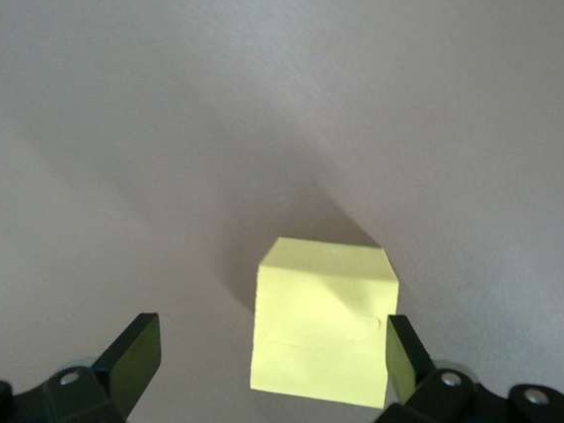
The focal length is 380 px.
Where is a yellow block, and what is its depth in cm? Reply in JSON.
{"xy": [325, 295], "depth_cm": 16.8}
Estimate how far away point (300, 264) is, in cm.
17.9
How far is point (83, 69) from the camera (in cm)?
23.3
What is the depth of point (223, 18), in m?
0.220
